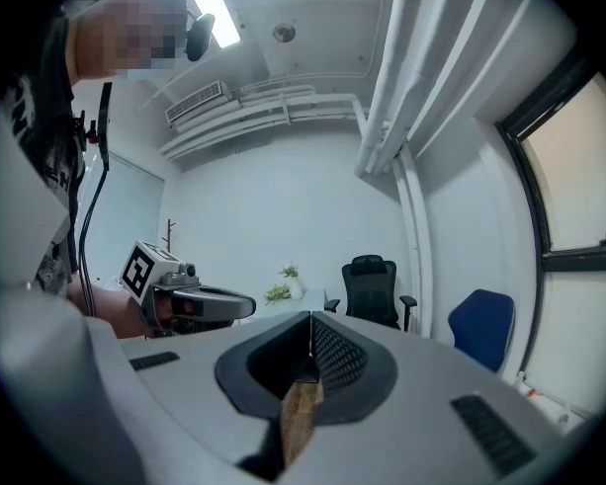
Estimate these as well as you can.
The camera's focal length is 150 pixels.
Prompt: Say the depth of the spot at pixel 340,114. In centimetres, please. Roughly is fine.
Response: Looks like 139cm.

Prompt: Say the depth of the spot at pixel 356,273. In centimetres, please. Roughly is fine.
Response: Looks like 137cm.

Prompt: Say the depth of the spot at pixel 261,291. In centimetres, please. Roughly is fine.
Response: Looks like 164cm.

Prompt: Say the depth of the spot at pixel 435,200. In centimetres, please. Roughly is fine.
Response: Looks like 98cm.

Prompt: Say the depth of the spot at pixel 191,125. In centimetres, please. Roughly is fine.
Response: Looks like 140cm.

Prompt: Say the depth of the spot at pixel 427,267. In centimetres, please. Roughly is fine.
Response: Looks like 92cm.

